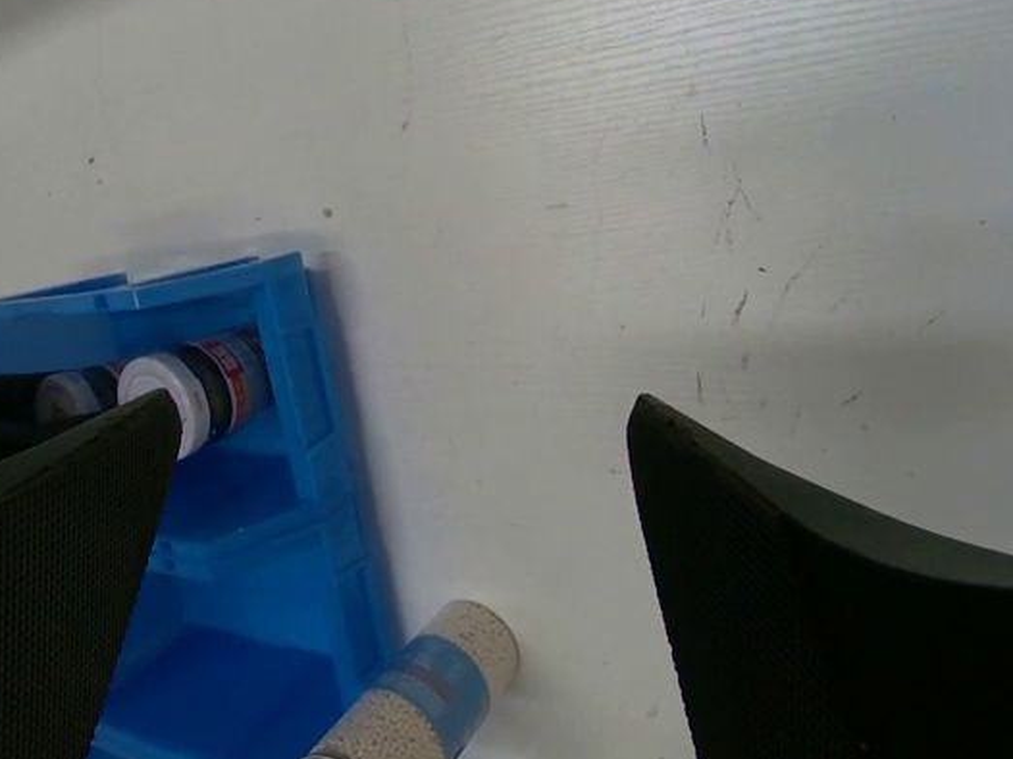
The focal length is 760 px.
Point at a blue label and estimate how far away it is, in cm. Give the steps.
Position in the image: (430, 675)
Edges: (401, 651), (476, 729)
Span in pixels = √((476 - 401)² + (729 - 651)²) = 108 px
Real span ≈ 5.7 cm
Depth = focal length · real span / span in pixels = 760 · 5.7 / 108 = 40.1 cm
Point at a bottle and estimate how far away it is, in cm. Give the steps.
Position in the image: (216, 386)
Edges: (180, 345), (209, 439)
Span in pixels = √((209 - 180)² + (439 - 345)²) = 98 px
Real span ≈ 5.6 cm
Depth = focal length · real span / span in pixels = 760 · 5.6 / 98 = 43.4 cm
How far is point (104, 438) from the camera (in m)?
0.118
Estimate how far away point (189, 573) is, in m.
0.418
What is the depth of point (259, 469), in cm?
50.7
